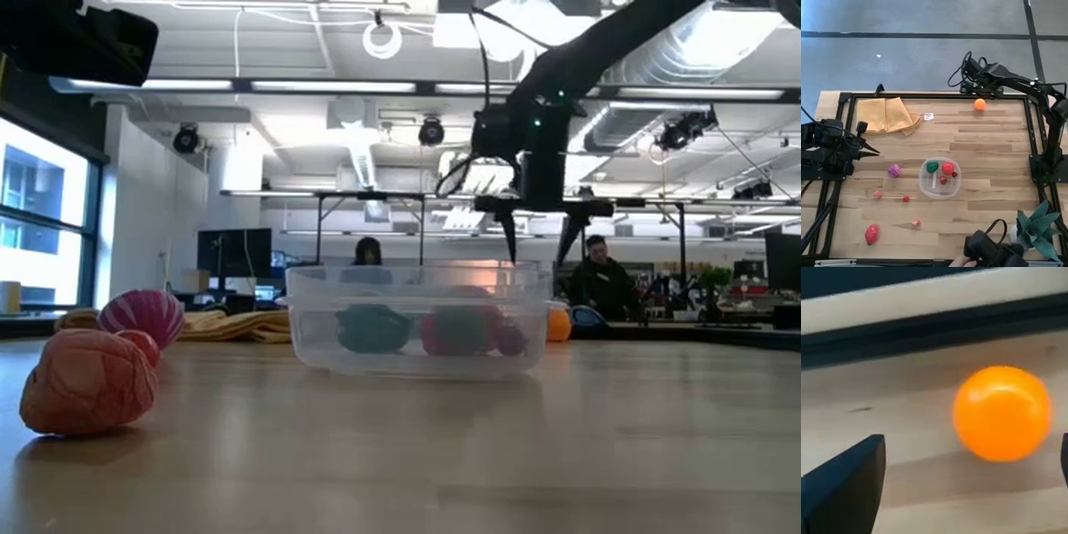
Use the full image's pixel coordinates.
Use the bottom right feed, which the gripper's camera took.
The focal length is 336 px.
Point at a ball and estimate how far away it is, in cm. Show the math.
Pixel: (1002, 413)
Opposite edges: (952, 413), (1050, 413)
Size in pixels = 1050 − 952 = 98 px
Actual size ≈ 5.0 cm
Depth = focal length × actual size ÷ size in pixels = 336 × 5.0 ÷ 98 = 17.1 cm
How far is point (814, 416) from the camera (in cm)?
21.6
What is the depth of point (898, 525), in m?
0.215
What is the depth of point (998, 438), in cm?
16.7
